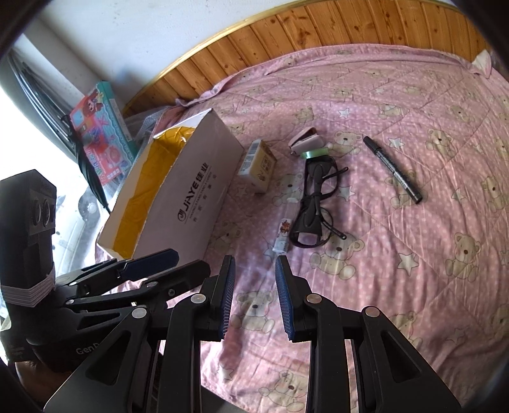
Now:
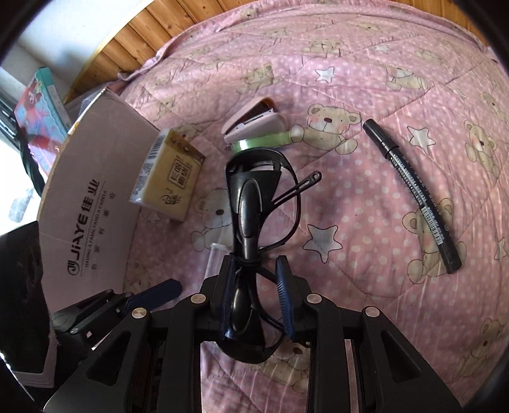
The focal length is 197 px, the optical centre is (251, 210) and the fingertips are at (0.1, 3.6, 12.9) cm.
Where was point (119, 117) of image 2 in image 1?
[219, 128]
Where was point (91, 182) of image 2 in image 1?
[203, 164]
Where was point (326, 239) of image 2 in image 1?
[347, 191]
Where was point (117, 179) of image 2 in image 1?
[217, 167]
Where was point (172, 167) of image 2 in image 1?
[263, 160]
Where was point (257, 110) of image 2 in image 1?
[307, 134]
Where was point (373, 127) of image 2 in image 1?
[368, 140]
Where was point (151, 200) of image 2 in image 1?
[253, 174]
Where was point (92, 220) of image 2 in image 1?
[200, 188]
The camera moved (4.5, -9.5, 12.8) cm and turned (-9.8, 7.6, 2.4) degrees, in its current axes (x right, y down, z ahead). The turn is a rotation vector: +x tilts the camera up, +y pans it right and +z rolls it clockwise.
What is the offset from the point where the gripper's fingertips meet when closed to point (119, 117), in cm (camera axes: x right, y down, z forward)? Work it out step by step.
Same point in image 1: (219, 128)
Lens distortion: too large to triangulate
Depth by eye ≈ 17.2 cm
Right of the camera ≈ -15.5 cm
Down from the camera ≈ -11.0 cm
From the fingertips = (right, down, depth) - fingertips = (-15.5, -11.0, 17.2) - (0.1, 3.6, 12.9) = (-15.6, -14.6, 4.3) cm
Between the fingers? no
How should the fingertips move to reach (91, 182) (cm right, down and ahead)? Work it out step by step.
Same point in image 1: (203, 164)
Lens distortion: too large to triangulate
Depth by eye ≈ 15.4 cm
Right of the camera ≈ -17.0 cm
Down from the camera ≈ -3.0 cm
From the fingertips = (right, down, depth) - fingertips = (-17.0, -3.0, 15.4) - (0.1, 3.6, 12.9) = (-17.1, -6.6, 2.5) cm
Between the fingers? no
